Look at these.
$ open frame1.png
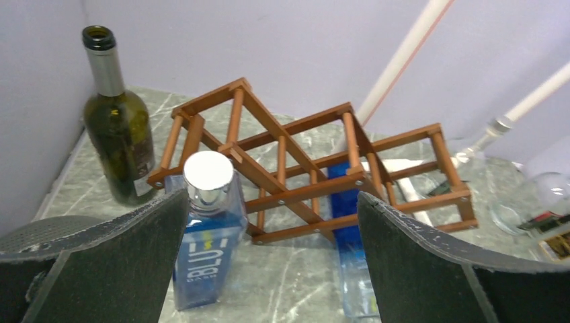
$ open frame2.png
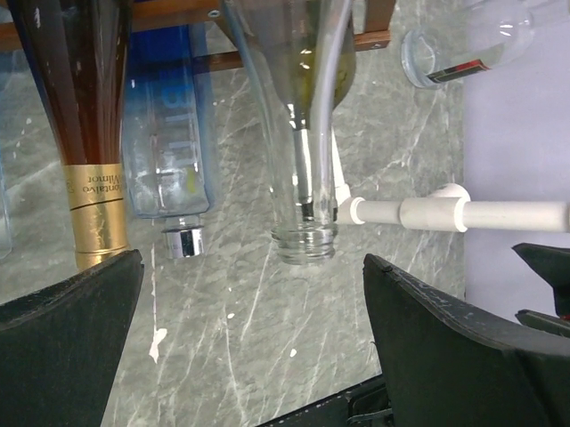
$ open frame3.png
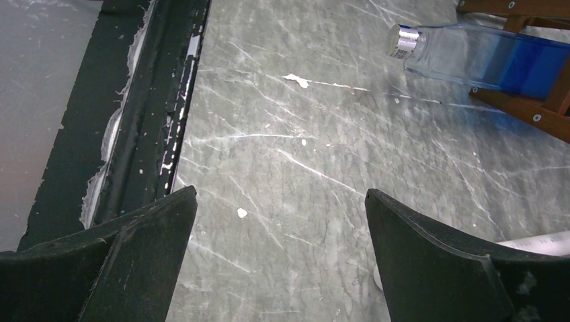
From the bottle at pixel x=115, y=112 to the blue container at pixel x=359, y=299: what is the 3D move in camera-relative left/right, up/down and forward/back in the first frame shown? 30.5 cm right, 25.3 cm down, 7.3 cm forward
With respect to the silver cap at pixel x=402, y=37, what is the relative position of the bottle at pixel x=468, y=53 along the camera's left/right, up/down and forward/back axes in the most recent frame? 7.4 cm right, 1.5 cm down, 0.8 cm forward
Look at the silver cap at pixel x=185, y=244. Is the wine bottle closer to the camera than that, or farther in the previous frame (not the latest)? closer
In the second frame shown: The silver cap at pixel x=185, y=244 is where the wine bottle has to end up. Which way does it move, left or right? right
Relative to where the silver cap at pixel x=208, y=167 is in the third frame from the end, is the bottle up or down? up
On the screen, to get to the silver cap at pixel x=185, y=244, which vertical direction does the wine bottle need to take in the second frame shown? down
